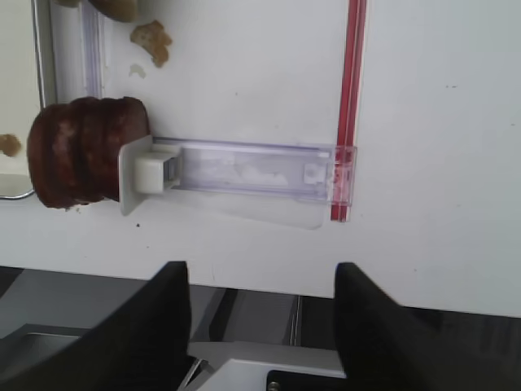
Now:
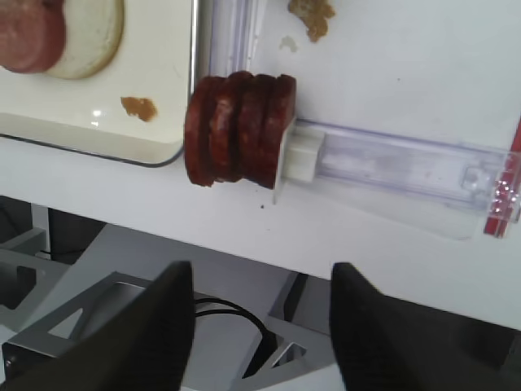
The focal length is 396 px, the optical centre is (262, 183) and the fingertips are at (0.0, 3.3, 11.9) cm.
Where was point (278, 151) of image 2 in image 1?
[117, 165]
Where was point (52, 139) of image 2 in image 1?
out of view
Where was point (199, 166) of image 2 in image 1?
[48, 189]
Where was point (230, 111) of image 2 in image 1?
[73, 133]
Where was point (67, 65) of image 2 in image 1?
out of view
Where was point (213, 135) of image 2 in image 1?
[56, 157]
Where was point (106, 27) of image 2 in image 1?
out of view
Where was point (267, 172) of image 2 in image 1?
[114, 186]
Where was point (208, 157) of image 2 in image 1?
[58, 180]
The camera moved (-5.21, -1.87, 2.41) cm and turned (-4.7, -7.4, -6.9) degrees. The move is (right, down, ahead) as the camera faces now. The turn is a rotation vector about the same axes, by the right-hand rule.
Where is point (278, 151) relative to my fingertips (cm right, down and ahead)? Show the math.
In image 1: (117, 165)
Lens distortion: small
With the camera's turn undone = (117, 165) rotated by (4.7, 7.4, 6.9) degrees = (177, 120)
Disparity in x = 177 - 278 = -101 px
Pixels from centre = 177 - 262 = -85 px
Depth = (focal length * move right - pixels from centre * move ahead) / disparity = (396 * (-5.21) - (-85) * 2.41) / (-101) = (-2063.16 - (-204.85)) / (-101) = -1858.31 / (-101) = 18.4 cm
Right of the camera = (x - centre x) * depth / focal length = (278 - 262) * 18.4 / 396 = 0.7 cm
Down from the camera = (y - centre y) * depth / focal length = (151 - 183) * 18.4 / 396 = -1.5 cm
Offset = (right, down, depth) - fingertips = (0.7, -1.5, 18.4) - (0.0, 3.3, 11.9) = (0.7, -4.8, 6.5) cm
Would closing now pinch that exact spot? no
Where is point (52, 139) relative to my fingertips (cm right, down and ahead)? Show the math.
In image 1: out of view, so can't triangulate
Estimated depth: about 26.8 cm
Right of the camera = (x - centre x) * depth / focal length = (52 - 262) * 26.8 / 396 = -14.2 cm
Down from the camera = (y - centre y) * depth / focal length = (139 - 183) * 26.8 / 396 = -3.0 cm
Offset = (right, down, depth) - fingertips = (-14.2, -3.0, 26.8) - (0.0, 3.3, 11.9) = (-14.2, -6.3, 14.9) cm
Would closing now pinch that exact spot? no
